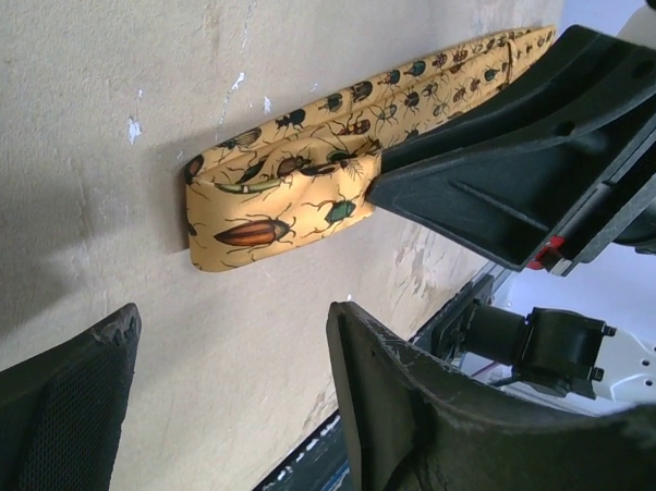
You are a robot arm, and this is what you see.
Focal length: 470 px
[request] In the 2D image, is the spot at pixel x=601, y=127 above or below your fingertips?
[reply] Above
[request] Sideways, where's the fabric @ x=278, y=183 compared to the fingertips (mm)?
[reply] 12 mm right
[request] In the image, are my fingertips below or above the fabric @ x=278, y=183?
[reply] Below
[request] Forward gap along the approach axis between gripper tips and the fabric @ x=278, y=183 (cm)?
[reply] About 5 cm
